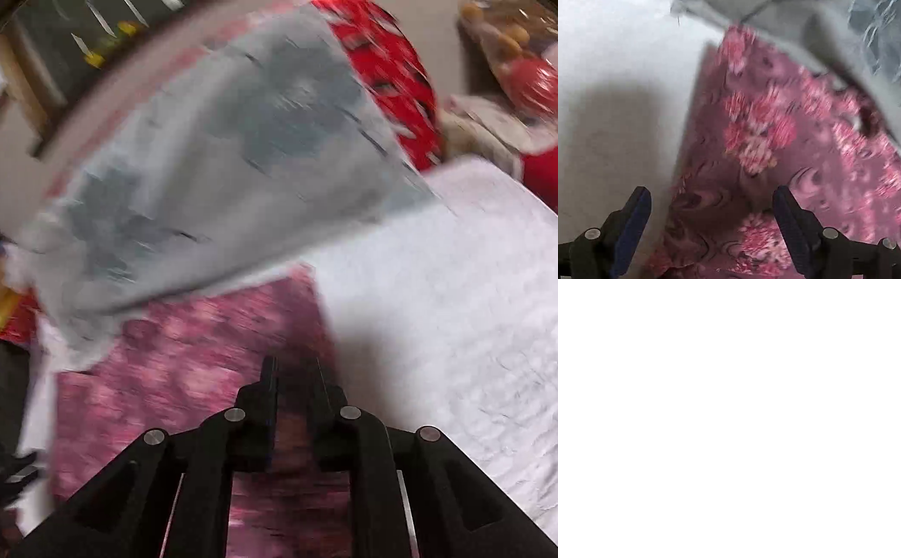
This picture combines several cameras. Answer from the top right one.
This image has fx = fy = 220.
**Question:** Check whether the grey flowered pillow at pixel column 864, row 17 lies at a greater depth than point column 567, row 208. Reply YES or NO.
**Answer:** YES

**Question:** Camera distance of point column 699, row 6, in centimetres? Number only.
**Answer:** 26

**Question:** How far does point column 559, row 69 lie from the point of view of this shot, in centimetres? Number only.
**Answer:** 15

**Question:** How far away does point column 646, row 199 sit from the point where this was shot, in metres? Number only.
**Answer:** 0.10

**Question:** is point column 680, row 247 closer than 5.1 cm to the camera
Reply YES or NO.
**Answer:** NO

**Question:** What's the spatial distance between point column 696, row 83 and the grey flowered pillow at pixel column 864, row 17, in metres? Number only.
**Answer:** 0.26

